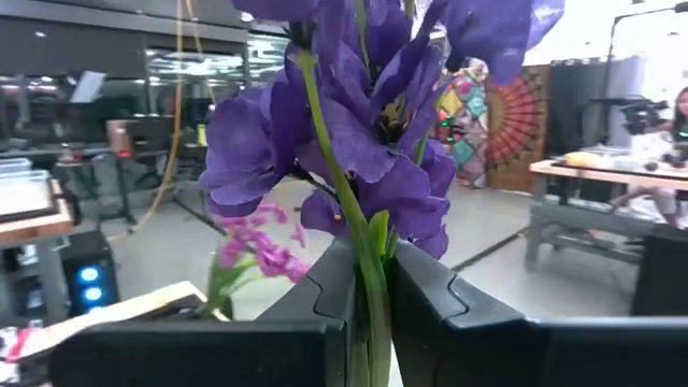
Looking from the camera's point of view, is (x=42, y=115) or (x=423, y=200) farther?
(x=42, y=115)

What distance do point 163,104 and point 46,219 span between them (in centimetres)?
338.0

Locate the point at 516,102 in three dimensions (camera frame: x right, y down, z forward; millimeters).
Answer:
(2191, -1085, 4323)

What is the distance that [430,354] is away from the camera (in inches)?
2.64

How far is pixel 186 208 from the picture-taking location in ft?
14.037

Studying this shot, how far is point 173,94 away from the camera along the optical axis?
4586mm

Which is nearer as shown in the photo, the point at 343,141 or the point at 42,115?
the point at 343,141

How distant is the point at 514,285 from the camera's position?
2.463 metres

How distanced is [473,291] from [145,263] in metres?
3.265

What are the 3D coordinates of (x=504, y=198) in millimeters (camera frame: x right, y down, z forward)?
(2121, 112, 4497)

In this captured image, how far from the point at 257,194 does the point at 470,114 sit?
5.029 m

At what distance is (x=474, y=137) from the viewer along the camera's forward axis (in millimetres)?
4739

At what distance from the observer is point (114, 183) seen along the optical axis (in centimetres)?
400.9

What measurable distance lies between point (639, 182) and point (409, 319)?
8.553 ft

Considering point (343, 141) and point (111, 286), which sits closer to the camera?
point (343, 141)

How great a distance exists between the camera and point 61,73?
3.838 meters

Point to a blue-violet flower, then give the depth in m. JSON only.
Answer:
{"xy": [366, 128], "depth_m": 0.094}

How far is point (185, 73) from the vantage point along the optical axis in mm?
4684
